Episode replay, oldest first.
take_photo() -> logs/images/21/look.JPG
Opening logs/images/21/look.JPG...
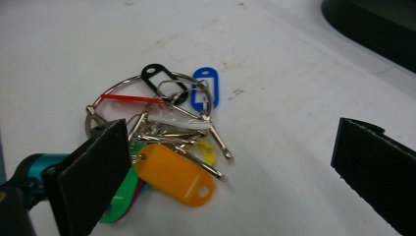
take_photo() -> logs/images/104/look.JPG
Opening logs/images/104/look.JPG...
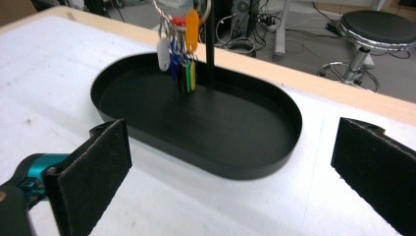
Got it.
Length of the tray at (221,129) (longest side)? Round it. About 12in.
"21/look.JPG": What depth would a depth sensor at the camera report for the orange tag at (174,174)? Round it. About 5in.
